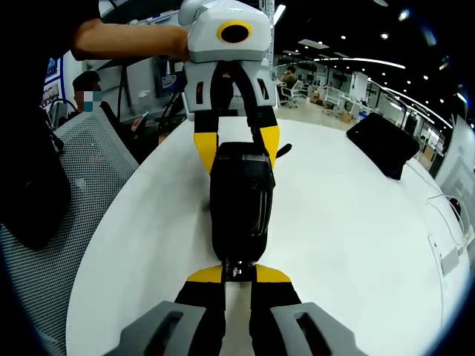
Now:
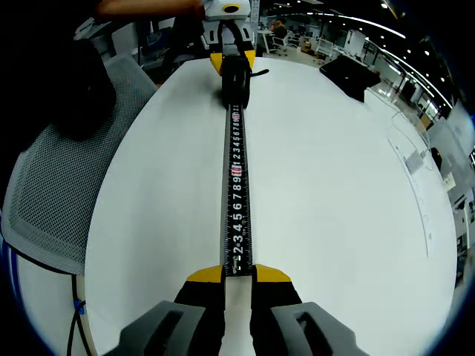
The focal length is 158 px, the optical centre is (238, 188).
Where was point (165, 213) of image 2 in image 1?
out of view
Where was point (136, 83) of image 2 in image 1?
[107, 160]
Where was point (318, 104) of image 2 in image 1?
[362, 215]
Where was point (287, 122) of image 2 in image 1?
[321, 282]
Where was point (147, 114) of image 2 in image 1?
[110, 226]
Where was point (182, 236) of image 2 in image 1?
out of view
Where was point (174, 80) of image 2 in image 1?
[159, 157]
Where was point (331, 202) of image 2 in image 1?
out of view
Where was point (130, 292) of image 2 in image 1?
out of view
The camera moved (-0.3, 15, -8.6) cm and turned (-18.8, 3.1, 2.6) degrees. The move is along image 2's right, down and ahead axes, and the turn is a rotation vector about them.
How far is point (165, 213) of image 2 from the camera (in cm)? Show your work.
Same point in image 1: out of view, so can't triangulate
Estimated depth ~ 15.1 cm
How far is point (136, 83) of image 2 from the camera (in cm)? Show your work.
Same point in image 1: (107, 160)
Lens distortion: too large to triangulate
Estimated depth ~ 24.9 cm
